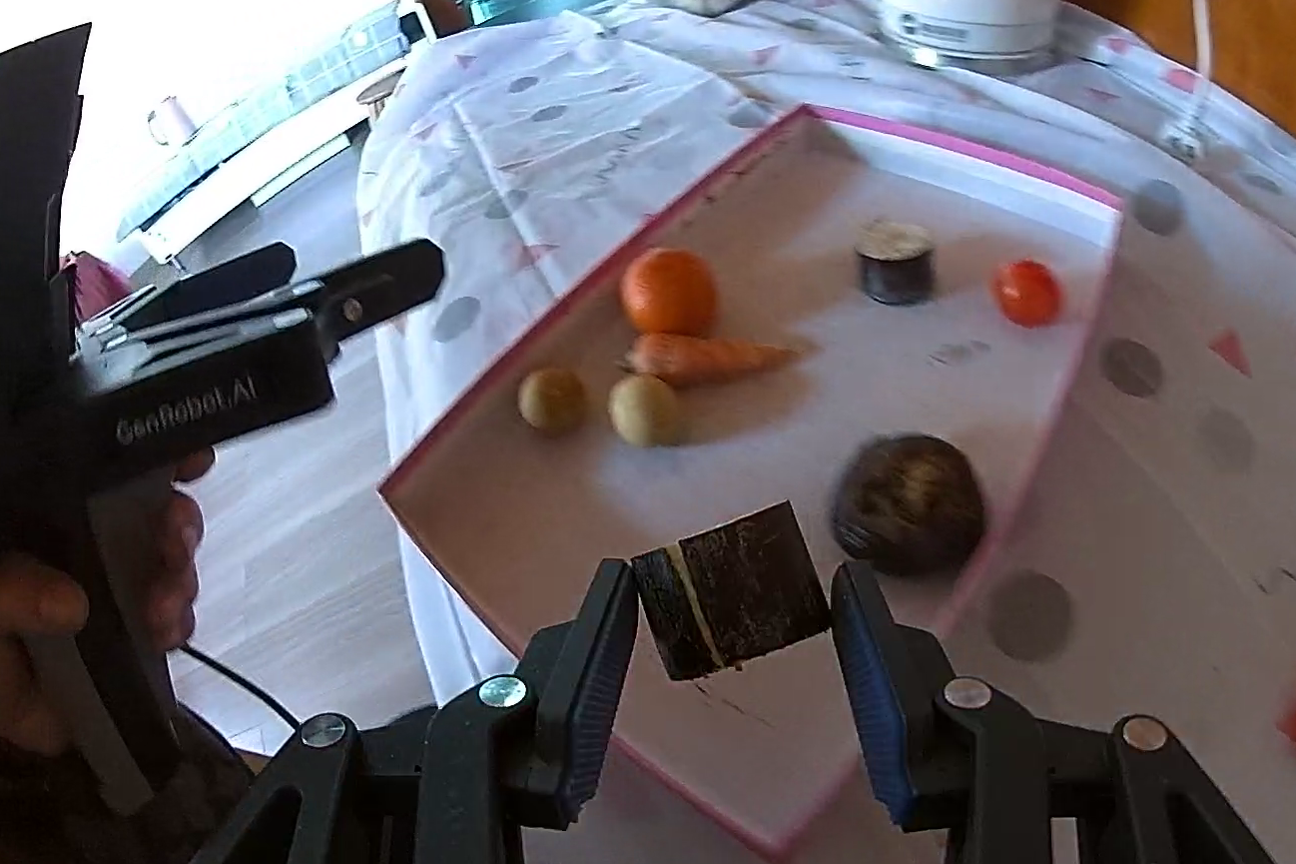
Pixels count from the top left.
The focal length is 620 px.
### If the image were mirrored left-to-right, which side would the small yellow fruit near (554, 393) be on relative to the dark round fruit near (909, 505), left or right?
right

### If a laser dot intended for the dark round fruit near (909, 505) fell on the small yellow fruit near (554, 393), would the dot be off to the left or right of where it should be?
left

